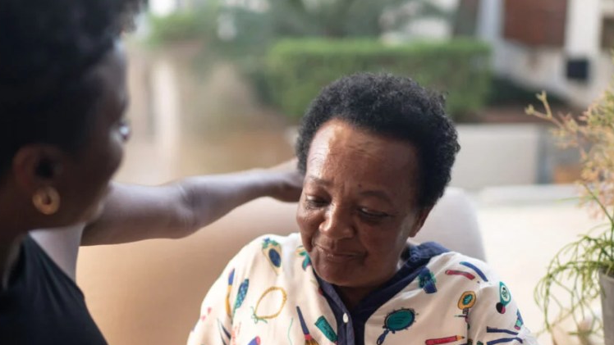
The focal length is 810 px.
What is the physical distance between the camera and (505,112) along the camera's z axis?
7.31m

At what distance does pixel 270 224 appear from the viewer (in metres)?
1.67

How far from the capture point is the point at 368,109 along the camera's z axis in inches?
50.0

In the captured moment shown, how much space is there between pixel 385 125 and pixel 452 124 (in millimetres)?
139

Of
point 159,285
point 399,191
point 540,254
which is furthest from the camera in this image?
point 540,254

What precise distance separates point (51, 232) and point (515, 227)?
3.55 metres

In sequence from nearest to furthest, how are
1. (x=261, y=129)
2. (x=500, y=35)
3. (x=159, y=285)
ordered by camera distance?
(x=159, y=285) < (x=261, y=129) < (x=500, y=35)

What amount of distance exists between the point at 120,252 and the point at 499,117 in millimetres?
5729

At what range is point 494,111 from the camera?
7.34 meters

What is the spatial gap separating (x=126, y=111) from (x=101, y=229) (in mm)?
449

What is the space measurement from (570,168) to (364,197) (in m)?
4.51

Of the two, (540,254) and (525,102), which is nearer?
(540,254)

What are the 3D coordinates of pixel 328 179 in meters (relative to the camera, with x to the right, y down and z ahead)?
(0.03, 0.01, 1.27)

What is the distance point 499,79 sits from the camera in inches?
333

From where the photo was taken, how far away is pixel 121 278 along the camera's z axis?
1603mm

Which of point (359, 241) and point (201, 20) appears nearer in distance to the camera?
point (359, 241)

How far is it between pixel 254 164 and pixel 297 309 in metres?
4.39

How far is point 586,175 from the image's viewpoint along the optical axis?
5.32ft

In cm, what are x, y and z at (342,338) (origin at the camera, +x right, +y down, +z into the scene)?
(6, 26, 129)

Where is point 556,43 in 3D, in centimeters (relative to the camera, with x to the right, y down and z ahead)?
(221, -115, 742)

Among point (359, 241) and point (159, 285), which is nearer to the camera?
point (359, 241)

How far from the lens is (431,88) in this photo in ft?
4.54

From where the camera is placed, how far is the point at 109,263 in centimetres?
160
